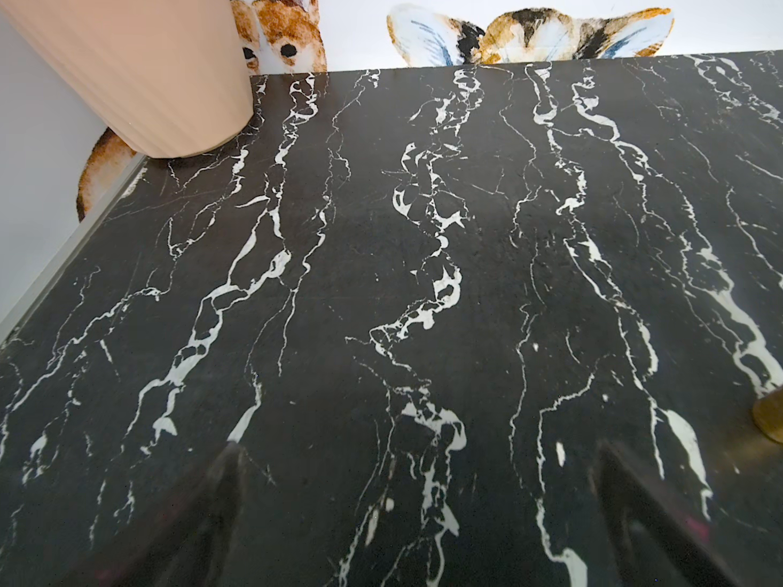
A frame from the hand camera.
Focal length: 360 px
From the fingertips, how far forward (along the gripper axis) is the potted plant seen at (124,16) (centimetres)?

18.7

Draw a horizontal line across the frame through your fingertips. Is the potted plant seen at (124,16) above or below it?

above

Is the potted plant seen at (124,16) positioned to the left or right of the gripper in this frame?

left

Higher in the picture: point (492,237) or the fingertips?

point (492,237)

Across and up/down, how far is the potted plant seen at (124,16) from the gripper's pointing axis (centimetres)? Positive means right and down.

[-17.7, -11.3]

